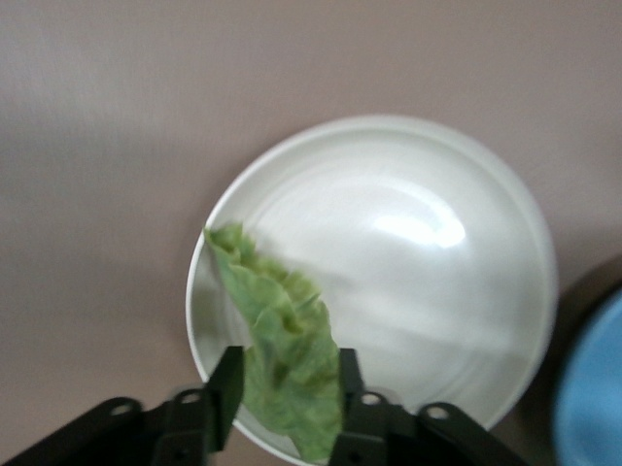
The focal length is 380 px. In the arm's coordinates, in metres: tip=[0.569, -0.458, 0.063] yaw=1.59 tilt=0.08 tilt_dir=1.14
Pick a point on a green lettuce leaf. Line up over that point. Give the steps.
Green lettuce leaf: pixel (293, 356)
Spot straight below the gripper: (290, 375)
Offset right in the picture ≈ 0.001 m
Offset up in the picture ≈ 0.009 m
Picture right, in the arm's axes = (cos(yaw), sin(yaw)) = (cos(1.59), sin(1.59)) = (-0.019, 1.000)
Picture up, in the arm's axes = (-sin(yaw), cos(yaw)) = (-1.000, -0.019)
Move = offset right × picture right + offset up × picture up = 0.001 × (-0.019, 1.000) + 0.009 × (-1.000, -0.019) = (-0.009, 0.001) m
Goal = tip + move = (0.569, -0.458) + (-0.009, 0.001) = (0.560, -0.457) m
Length of the move = √((-0.009)² + 0.001²) = 0.009 m
Lined up before the move (within 0.02 m)? 0.009 < 0.02, so yes
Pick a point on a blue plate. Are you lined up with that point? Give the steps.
Blue plate: pixel (588, 407)
Spot straight below the gripper: (290, 375)
Offset right in the picture ≈ 0.189 m
Offset up in the picture ≈ -0.059 m
Picture right, in the arm's axes = (cos(yaw), sin(yaw)) = (cos(1.59), sin(1.59)) = (-0.019, 1.000)
Picture up, in the arm's axes = (-sin(yaw), cos(yaw)) = (-1.000, -0.019)
Move = offset right × picture right + offset up × picture up = 0.189 × (-0.019, 1.000) + (-0.059) × (-1.000, -0.019) = (0.055, 0.190) m
Goal = tip + move = (0.569, -0.458) + (0.055, 0.190) = (0.624, -0.268) m
Length of the move = √(0.055² + 0.190²) = 0.198 m
Lined up (within 0.02 m)? 0.198 ≥ 0.02, so no
